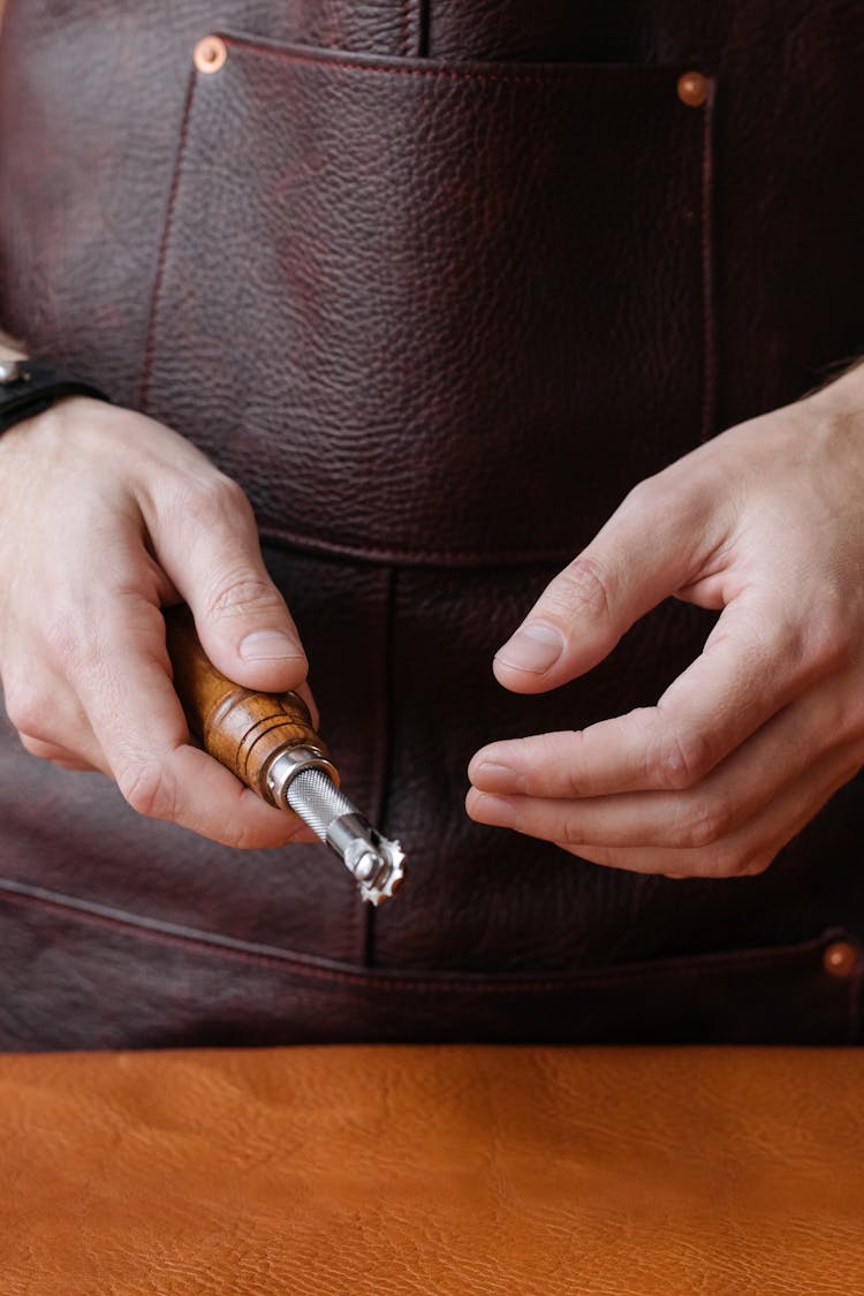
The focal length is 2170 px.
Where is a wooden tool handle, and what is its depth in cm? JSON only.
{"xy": [235, 711], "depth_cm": 64.0}
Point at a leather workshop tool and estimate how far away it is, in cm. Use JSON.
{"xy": [279, 758], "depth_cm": 61.9}
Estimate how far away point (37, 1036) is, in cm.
84.6
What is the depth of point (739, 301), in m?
0.775
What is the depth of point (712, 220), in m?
0.767
